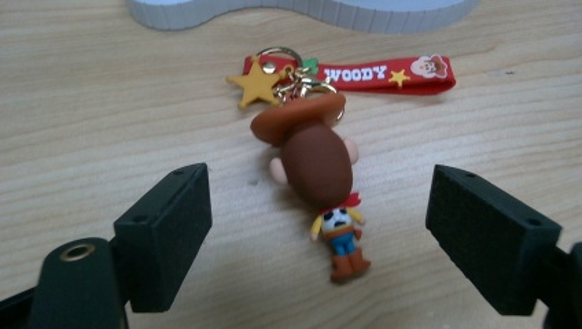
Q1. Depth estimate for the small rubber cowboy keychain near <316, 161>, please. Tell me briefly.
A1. Depth: 4 inches.

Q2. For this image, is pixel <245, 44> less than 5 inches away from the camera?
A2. no

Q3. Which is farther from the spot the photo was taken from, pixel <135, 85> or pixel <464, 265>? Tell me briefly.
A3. Looks like pixel <135, 85>.

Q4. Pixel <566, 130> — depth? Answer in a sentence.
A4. It's 6 inches away.

